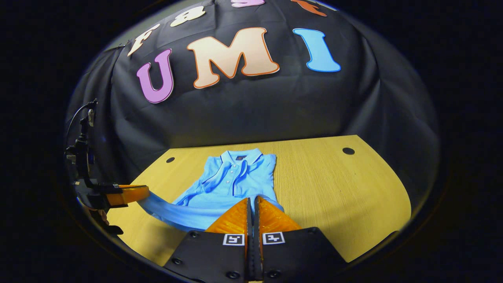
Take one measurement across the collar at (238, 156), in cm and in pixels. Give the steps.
True size ≈ 16.3 cm
Endpoints: (221, 158), (261, 155)
Apparent size = √((261 - 221)² + (158 - 155)²) = 40 px
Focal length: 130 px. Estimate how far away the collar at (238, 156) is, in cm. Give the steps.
Distance from the camera = focal length · true size / apparent size = 130 · 16.3 / 40 = 53.0 cm
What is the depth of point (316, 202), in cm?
24.6
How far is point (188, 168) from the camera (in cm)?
46.1
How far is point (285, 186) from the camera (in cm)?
32.2
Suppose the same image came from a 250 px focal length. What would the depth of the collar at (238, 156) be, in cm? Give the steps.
Distance from the camera = focal length · true size / apparent size = 250 · 16.3 / 40 = 101.9 cm
